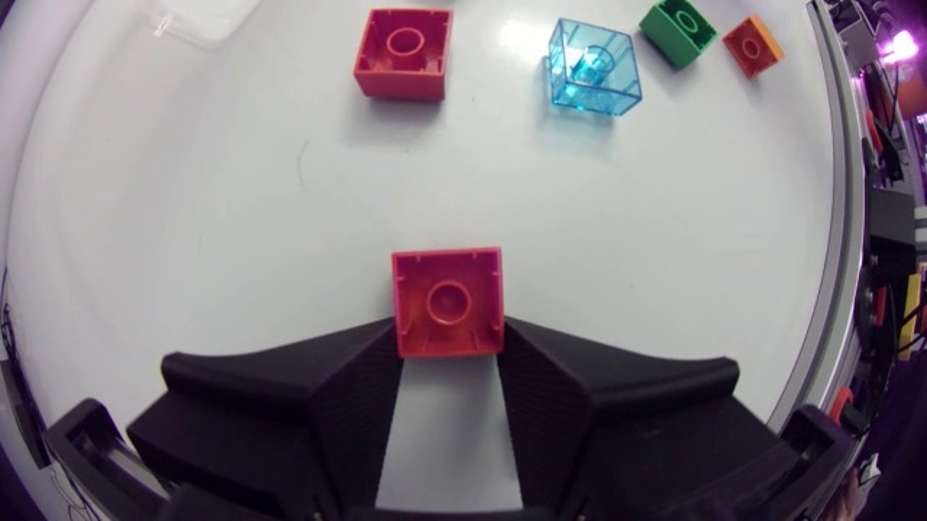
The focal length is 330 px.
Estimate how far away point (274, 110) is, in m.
0.121
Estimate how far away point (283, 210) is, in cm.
11.9
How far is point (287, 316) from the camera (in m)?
0.116
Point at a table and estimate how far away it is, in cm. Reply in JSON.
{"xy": [174, 217], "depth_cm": 11.9}
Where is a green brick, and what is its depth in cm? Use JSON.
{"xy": [678, 29], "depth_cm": 10.0}
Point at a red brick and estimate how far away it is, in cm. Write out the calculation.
Location: (449, 297)
Opposite edges: (446, 251), (451, 356)
Size in the image = √((451 - 446)² + (356 - 251)²) = 105 px
Actual size ≈ 3.2 cm
Distance = focal length × actual size / size in the image = 330 × 3.2 / 105 = 10.1 cm
